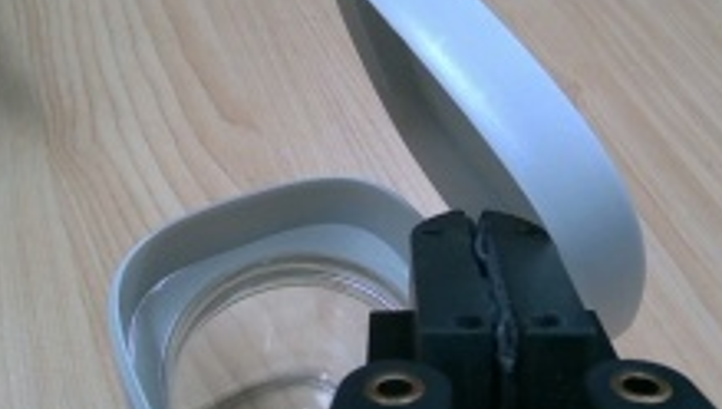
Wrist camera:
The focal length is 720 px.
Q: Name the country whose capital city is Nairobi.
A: Kenya
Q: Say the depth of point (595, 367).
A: 7.1 cm
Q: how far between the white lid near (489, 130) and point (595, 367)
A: 3.5 cm
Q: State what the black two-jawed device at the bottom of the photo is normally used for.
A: Gripping and holding objects
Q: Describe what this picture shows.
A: A black gripper is over a clear container with a pale grey rim, next to a curved pale grey piece on a light wood-grain surface.
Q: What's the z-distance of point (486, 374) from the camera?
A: 7.7 cm
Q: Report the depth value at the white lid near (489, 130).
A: 9.4 cm
